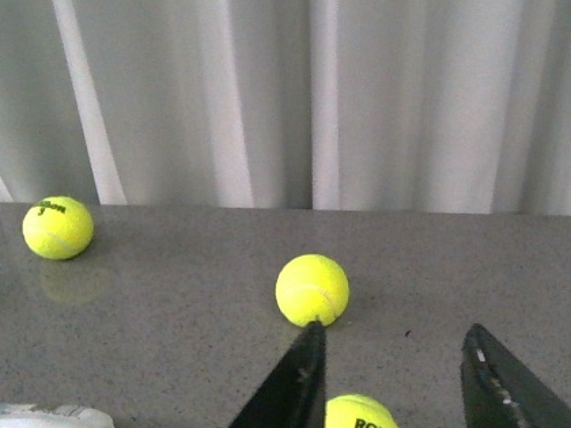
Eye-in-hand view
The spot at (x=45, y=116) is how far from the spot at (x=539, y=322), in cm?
~62.2 cm
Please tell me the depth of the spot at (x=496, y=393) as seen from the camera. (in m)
Its depth is about 0.077 m.
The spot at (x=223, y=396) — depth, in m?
0.442 m or so.
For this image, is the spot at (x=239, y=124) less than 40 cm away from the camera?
No.
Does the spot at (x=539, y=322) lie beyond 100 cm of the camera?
No.
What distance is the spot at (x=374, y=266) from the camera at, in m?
It's 0.587 m away.
